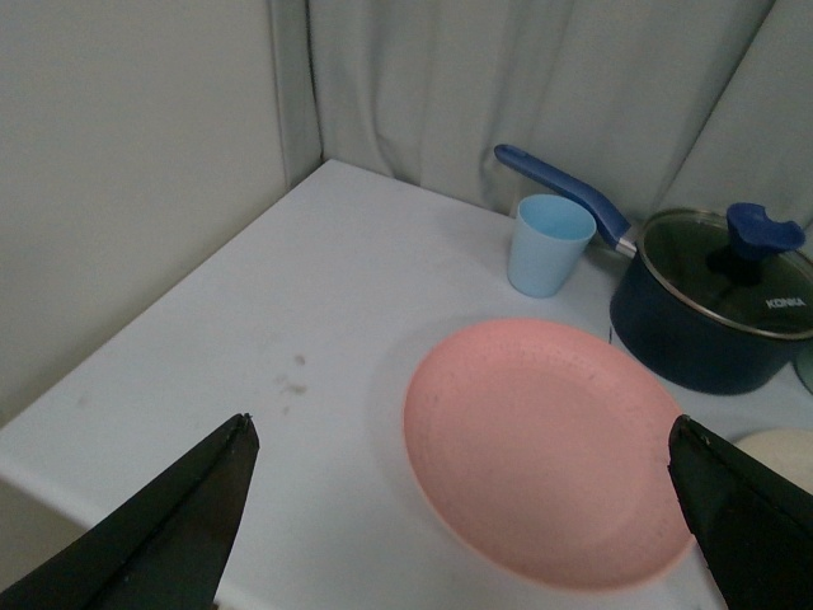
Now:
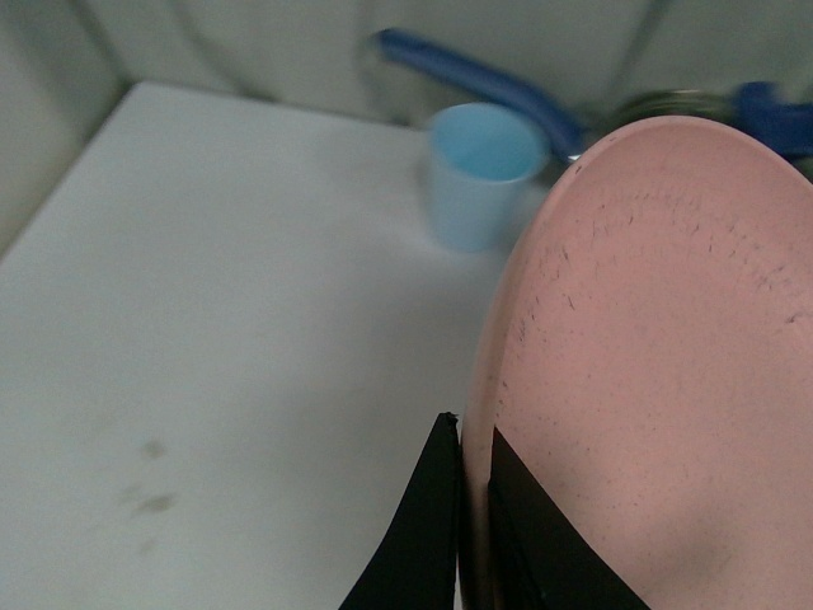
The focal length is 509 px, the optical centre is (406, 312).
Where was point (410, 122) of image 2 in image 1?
[508, 212]
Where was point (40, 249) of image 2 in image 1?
[253, 239]
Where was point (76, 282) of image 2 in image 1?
[271, 261]
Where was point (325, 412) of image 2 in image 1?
[415, 366]
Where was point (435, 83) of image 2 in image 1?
[529, 184]
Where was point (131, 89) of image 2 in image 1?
[325, 162]
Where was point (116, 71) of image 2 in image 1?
[321, 150]
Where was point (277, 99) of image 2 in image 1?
[418, 183]
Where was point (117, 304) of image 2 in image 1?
[294, 277]
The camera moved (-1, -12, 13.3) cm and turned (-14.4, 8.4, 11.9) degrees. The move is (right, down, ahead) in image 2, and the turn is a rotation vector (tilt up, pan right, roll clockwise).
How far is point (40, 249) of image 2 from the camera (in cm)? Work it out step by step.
Same point in image 1: (253, 239)
Lens distortion: small
Corrected for the turn = (253, 239) rotated by (14.4, -8.4, -11.9) degrees = (126, 139)
Disparity in y = 139 - 249 = -110 px
Pixels from centre = 139 - 312 = -173 px
Depth = (focal length × move down - pixels from centre × move ahead) / disparity = (509 × (-12) - (-173) × 13.3) / (-110) = (-6108 - (-2300.9)) / (-110) = -3807.1 / (-110) = 34.6 cm
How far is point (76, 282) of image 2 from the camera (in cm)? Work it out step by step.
Same point in image 1: (271, 261)
Lens distortion: small
Corrected for the turn = (271, 261) rotated by (14.4, -8.4, -11.9) degrees = (155, 161)
Disparity in y = 161 - 282 = -121 px
Pixels from centre = 161 - 312 = -151 px
Depth = (focal length × move down - pixels from centre × move ahead) / disparity = (509 × (-12) - (-151) × 13.3) / (-121) = (-6108 - (-2008.3)) / (-121) = -4099.7 / (-121) = 33.9 cm
